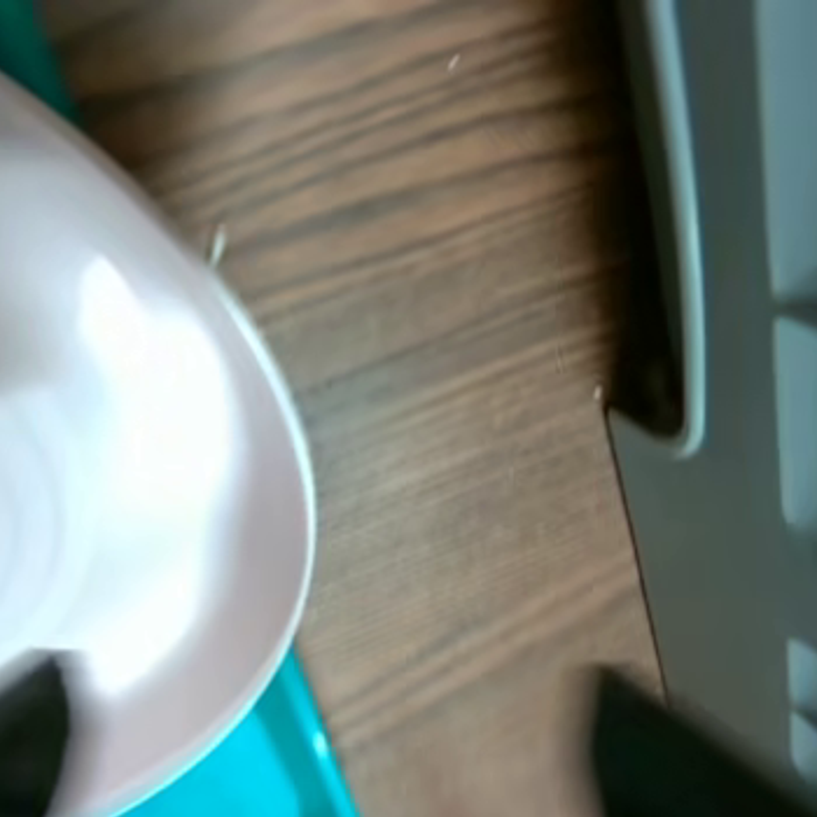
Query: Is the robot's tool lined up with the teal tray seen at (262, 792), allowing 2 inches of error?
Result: no
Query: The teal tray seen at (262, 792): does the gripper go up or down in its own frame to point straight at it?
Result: down
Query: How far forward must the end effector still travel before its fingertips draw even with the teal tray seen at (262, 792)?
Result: 3.2 inches
